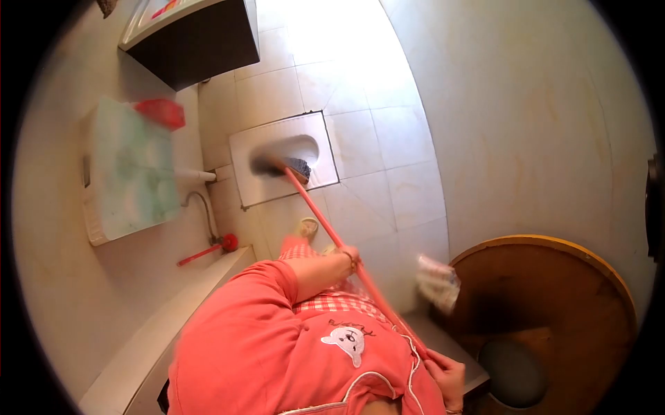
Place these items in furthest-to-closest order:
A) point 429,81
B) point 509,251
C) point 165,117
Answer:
1. point 429,81
2. point 509,251
3. point 165,117

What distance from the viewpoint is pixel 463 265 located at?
1.031 metres

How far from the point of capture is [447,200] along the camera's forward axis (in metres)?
1.357

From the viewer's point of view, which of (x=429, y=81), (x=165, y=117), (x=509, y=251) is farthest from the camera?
(x=429, y=81)

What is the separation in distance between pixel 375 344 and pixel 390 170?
121.5cm

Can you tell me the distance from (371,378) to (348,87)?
1.435 meters

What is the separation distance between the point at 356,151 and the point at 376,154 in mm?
132

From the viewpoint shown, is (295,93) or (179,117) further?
(295,93)

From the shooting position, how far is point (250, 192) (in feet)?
4.143

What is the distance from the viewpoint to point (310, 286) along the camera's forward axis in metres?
0.387

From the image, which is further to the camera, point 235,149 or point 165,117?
point 235,149

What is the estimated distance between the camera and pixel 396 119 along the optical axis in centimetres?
129.6

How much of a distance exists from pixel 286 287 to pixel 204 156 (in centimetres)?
124.1

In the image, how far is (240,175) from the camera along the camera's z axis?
4.052 ft

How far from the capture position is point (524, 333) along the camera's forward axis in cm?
60.0

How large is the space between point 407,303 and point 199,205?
1.562 metres

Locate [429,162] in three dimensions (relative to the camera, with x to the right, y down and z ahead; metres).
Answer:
(0.640, -0.322, 1.367)

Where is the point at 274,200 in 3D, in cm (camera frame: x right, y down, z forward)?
(-39.1, -5.4, 131.3)

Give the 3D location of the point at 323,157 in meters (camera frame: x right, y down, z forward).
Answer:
(-0.079, -0.310, 1.266)

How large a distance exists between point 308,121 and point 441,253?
4.318ft

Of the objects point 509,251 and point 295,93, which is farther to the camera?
point 295,93

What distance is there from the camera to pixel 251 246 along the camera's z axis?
4.103 feet

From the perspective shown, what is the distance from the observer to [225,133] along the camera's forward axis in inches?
46.46
